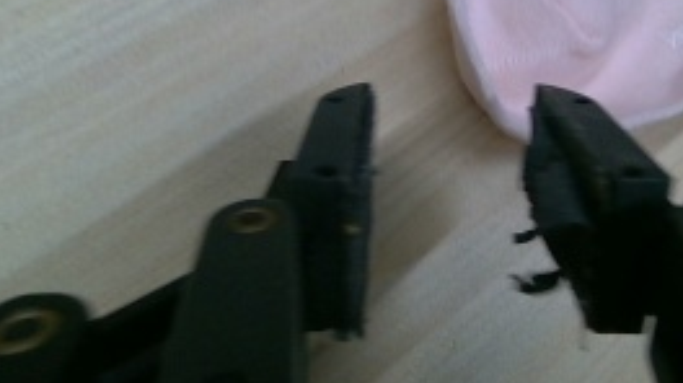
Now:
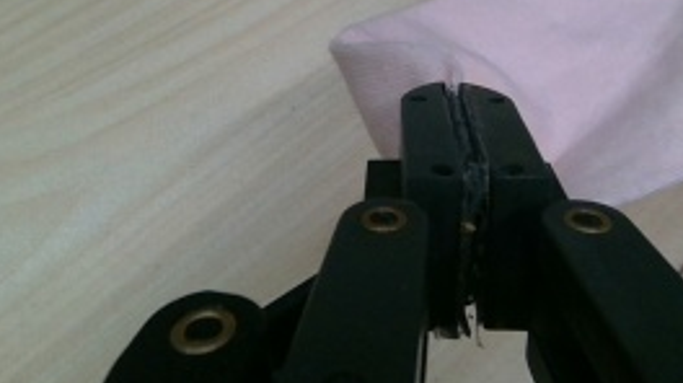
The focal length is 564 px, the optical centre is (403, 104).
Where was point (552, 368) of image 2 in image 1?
on the gripper
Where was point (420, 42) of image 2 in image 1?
moved
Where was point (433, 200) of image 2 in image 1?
on the gripper
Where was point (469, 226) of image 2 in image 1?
moved
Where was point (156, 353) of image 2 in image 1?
on the gripper
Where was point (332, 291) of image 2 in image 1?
on the gripper
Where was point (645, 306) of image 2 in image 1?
on the gripper
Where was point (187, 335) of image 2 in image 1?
on the gripper
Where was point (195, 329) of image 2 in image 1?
on the gripper
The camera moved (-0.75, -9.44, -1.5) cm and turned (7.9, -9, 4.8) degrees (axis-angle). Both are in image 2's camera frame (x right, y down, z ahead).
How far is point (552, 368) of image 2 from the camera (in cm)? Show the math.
In image 1: it moves with the camera, so can't triangulate
Depth ≈ 7.3 cm
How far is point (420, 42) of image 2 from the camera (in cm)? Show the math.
In image 1: it moved, so can't triangulate
Depth ≈ 13.2 cm
